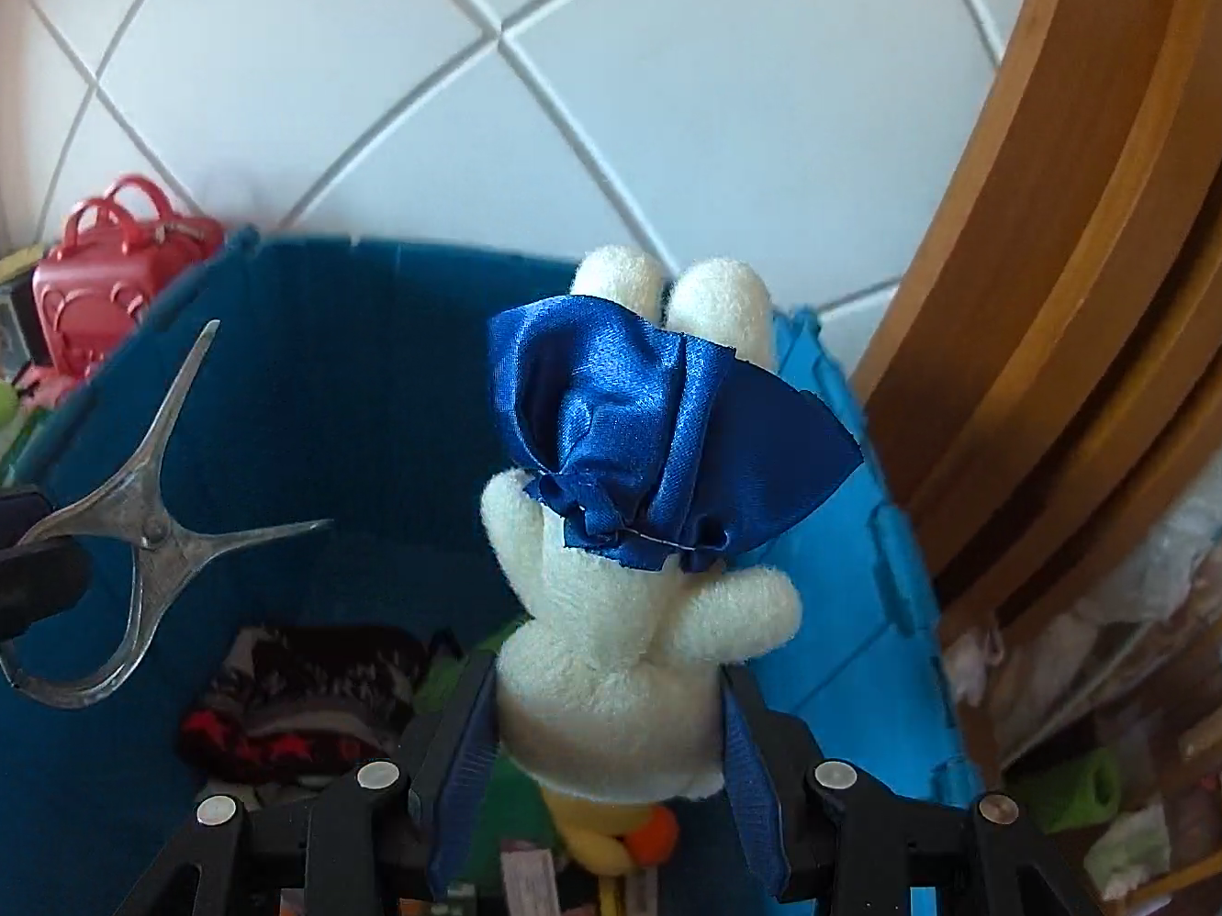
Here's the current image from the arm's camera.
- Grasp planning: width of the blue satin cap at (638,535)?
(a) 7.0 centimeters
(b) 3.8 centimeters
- (b) 3.8 centimeters
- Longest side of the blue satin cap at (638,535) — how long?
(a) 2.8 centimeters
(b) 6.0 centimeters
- (b) 6.0 centimeters
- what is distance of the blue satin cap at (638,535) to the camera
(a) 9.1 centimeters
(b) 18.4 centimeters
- (a) 9.1 centimeters
